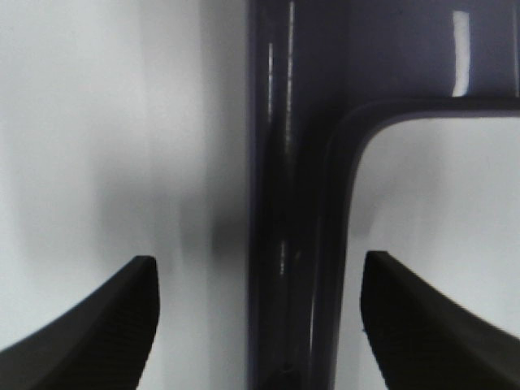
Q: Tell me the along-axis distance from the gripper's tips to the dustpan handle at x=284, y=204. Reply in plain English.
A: 2.0 cm more.
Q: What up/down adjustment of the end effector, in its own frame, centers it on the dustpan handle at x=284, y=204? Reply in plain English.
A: I'd say 1.6 cm up.
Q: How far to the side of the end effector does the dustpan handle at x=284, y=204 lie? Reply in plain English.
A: Maybe 0.9 cm right.
